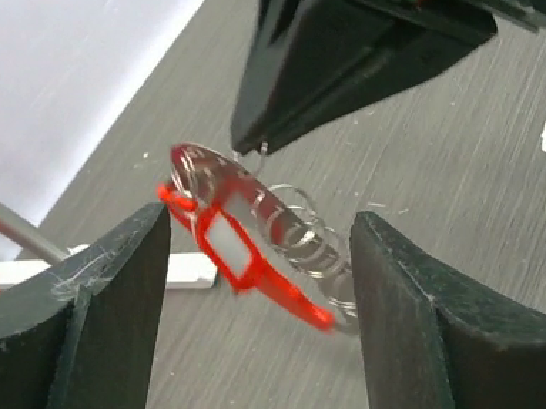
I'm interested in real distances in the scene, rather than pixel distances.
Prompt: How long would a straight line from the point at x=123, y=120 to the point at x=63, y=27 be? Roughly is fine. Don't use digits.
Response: fourteen centimetres

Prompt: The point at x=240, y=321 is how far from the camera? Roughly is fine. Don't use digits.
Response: fifty centimetres

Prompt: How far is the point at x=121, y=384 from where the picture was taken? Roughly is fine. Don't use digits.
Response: ten centimetres

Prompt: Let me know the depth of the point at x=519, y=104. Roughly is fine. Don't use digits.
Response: forty-eight centimetres

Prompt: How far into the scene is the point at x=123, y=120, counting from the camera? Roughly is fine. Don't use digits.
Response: seventy-seven centimetres

